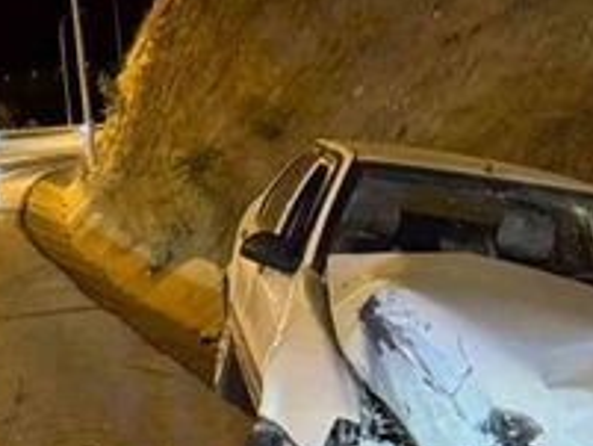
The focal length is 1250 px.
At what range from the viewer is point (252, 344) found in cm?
639

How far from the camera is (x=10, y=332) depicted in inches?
414

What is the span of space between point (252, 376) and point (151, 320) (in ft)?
19.4

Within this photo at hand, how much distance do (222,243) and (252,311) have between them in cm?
726

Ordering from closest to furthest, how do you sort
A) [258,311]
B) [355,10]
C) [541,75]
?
[258,311]
[541,75]
[355,10]

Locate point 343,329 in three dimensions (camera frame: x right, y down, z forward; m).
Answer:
(0.18, 0.42, 4.93)

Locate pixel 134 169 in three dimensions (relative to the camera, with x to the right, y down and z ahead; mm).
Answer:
(-2645, -865, 20235)

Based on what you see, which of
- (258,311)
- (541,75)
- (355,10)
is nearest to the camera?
(258,311)

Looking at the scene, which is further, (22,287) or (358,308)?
(22,287)

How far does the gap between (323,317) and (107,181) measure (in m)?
16.6

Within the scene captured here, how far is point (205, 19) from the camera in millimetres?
22285

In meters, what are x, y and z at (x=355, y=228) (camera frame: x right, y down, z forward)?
(0.30, 0.03, 6.49)

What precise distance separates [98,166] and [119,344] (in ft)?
45.7

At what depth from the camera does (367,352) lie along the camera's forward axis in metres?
4.78

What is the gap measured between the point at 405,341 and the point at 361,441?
429 mm

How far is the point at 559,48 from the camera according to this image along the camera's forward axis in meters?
12.2

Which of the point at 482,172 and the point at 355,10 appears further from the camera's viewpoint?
the point at 355,10

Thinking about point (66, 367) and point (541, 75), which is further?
point (541, 75)

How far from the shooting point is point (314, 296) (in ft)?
17.5

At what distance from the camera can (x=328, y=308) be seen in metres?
5.18

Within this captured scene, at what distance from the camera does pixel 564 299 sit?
5.40 meters

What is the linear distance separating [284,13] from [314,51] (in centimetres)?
185

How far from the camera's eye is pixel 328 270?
570 cm
